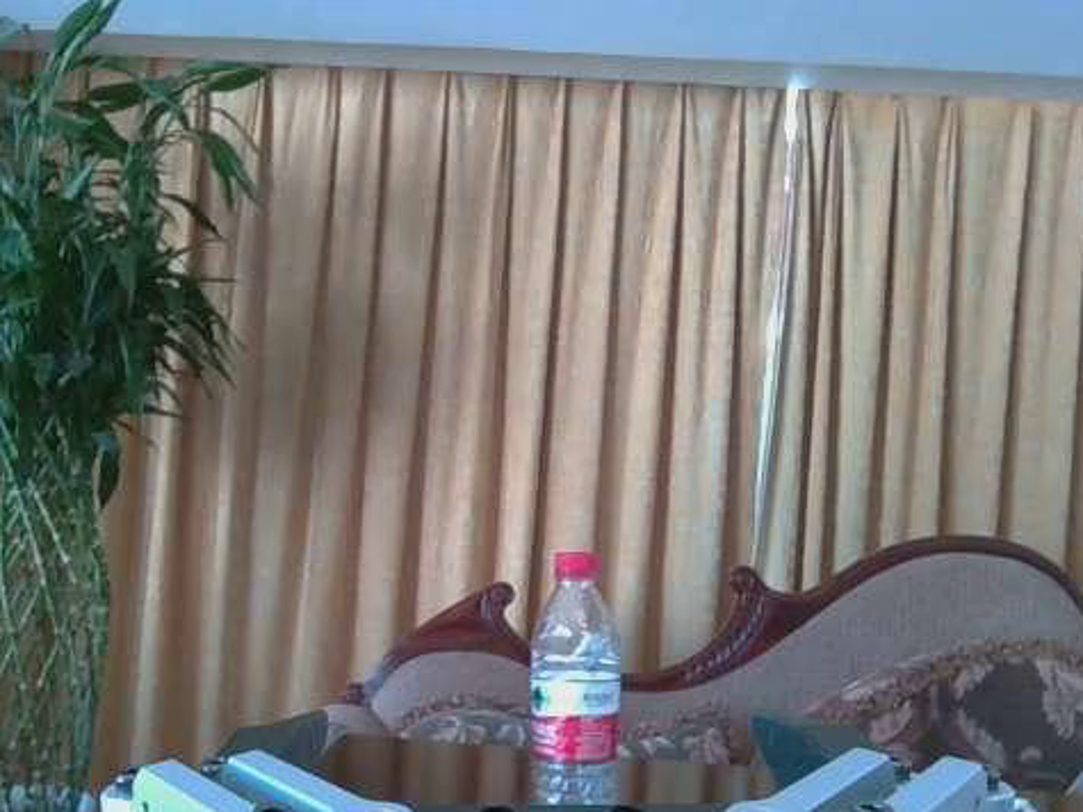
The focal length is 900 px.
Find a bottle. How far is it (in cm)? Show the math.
Position in the image: (575, 639)
Edge pixels: (575, 553), (575, 762)
Size in pixels = 762 − 553 = 209 px
Real size ≈ 15.3 cm
Distance from the camera = focal length × real size / size in pixels = 900 × 15.3 / 209 = 65.9 cm
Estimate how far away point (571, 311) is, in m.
2.628
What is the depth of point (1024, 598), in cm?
198.1
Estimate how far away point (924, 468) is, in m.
2.596
